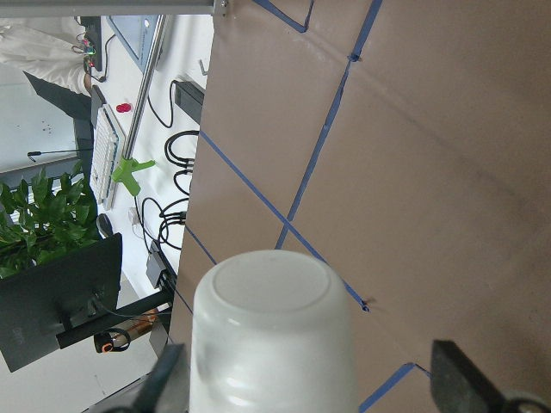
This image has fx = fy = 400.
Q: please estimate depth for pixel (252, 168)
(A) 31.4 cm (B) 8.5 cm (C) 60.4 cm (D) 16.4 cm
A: C
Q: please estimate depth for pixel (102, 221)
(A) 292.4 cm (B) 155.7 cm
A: B
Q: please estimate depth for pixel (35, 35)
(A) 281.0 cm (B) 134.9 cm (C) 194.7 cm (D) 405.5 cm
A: B
